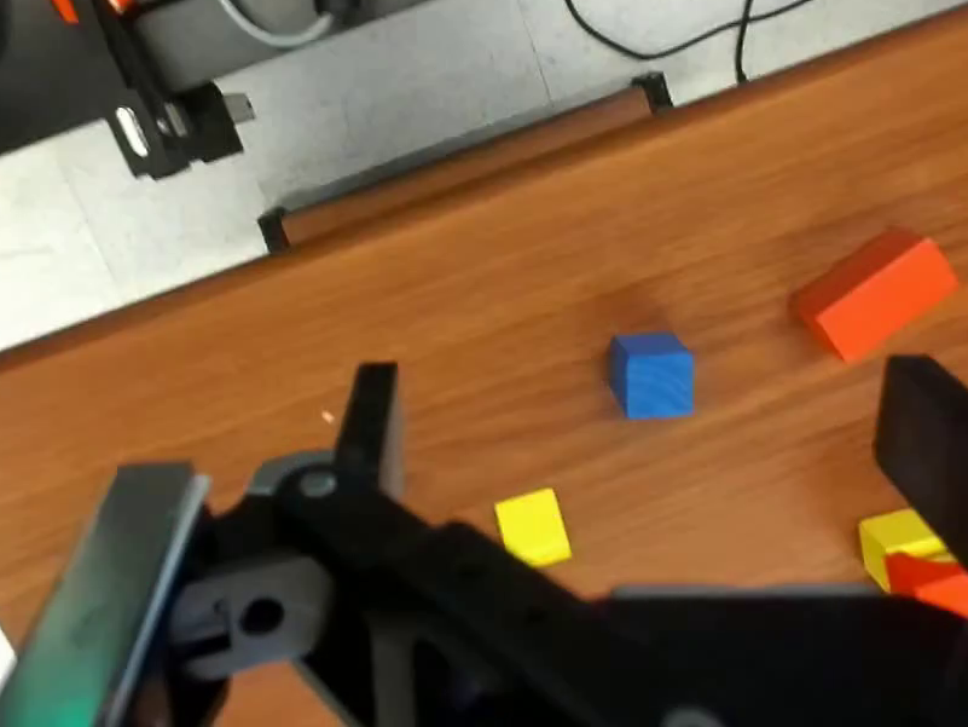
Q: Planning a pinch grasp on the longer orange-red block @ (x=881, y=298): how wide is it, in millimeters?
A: Maybe 41 mm.
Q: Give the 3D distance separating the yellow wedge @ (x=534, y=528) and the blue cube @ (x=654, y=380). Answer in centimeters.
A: It's about 9.9 cm.
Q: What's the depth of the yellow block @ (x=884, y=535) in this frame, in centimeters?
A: It's roughly 44.8 cm from the lens.
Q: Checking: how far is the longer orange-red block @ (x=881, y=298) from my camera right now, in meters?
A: That's 0.401 m.
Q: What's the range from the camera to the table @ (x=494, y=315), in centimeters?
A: 41.7 cm or so.
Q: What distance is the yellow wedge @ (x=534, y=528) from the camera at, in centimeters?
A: Estimated at 43.6 cm.
